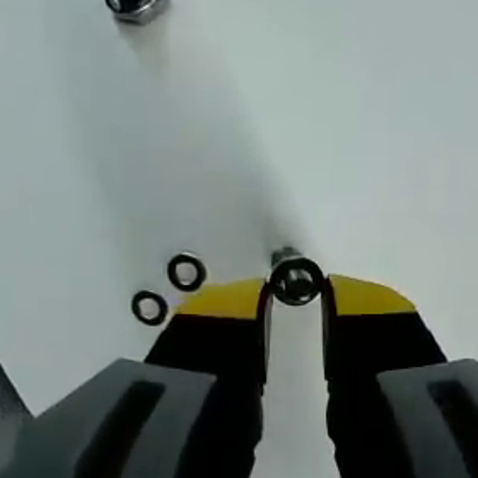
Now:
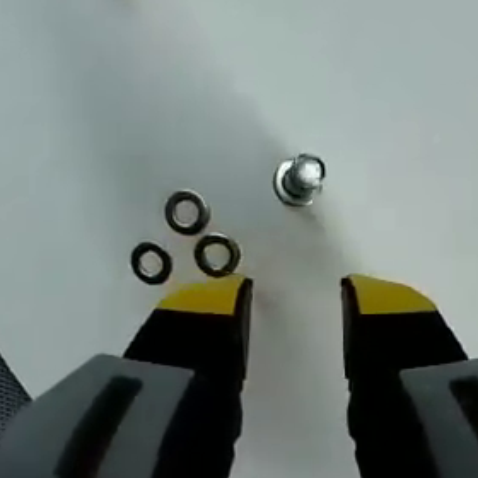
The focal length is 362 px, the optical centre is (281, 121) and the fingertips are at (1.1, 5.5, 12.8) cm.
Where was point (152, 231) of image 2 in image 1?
[152, 284]
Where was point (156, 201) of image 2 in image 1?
[159, 254]
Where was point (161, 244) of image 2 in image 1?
[159, 295]
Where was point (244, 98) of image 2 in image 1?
[262, 165]
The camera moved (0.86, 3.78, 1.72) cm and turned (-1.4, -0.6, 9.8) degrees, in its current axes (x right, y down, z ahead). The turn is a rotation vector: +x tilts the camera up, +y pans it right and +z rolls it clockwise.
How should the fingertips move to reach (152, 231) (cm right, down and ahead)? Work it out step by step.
In image 1: (152, 284)
Lens distortion: too large to triangulate
Depth ~ 14.5 cm
Right of the camera ~ -5.6 cm
Down from the camera ~ 4.8 cm
From the fingertips = (right, down, depth) - fingertips = (-5.6, 4.8, 14.5) - (1.1, 5.5, 12.8) = (-6.7, -0.7, 1.7) cm
Between the fingers? no
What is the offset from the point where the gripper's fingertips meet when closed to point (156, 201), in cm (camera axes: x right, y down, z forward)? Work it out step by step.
In image 1: (159, 254)
Lens distortion: too large to triangulate
Depth ~ 14.8 cm
Right of the camera ~ -5.4 cm
Down from the camera ~ 3.5 cm
From the fingertips = (right, down, depth) - fingertips = (-5.4, 3.5, 14.8) - (1.1, 5.5, 12.8) = (-6.5, -2.0, 2.0) cm
Between the fingers? no
